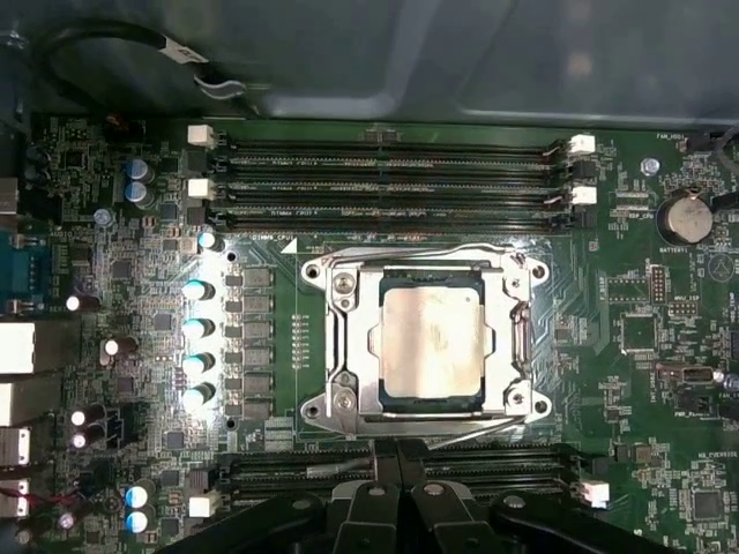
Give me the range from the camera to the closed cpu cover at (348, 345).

7.1in

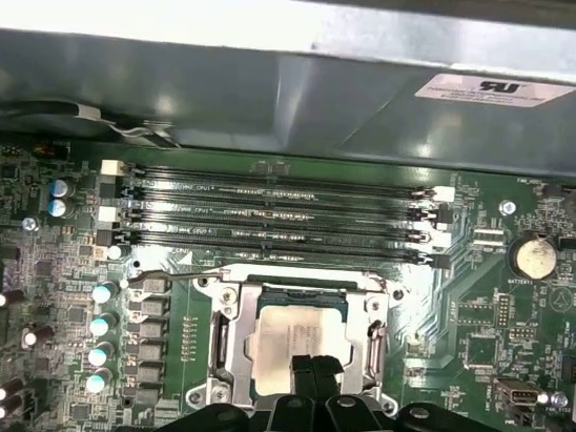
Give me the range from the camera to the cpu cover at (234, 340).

7.6in

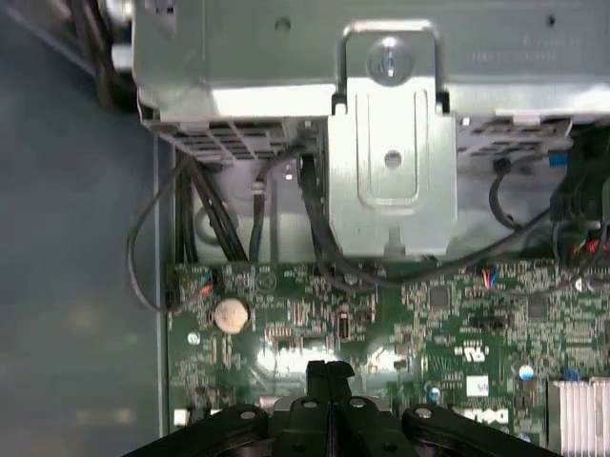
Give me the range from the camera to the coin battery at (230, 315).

8.6in

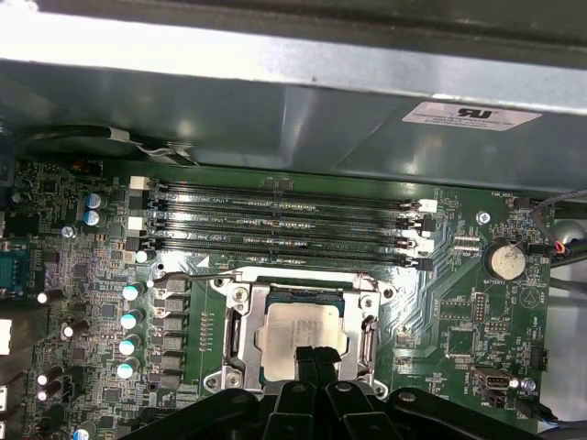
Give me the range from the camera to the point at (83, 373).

7.7in

